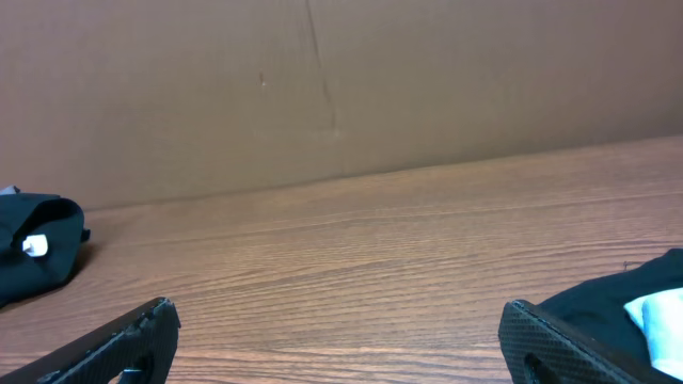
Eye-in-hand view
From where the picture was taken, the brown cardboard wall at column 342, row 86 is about 22.3 in away.
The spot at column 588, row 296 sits 11.7 in from the camera.
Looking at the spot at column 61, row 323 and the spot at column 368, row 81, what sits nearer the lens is the spot at column 61, row 323.
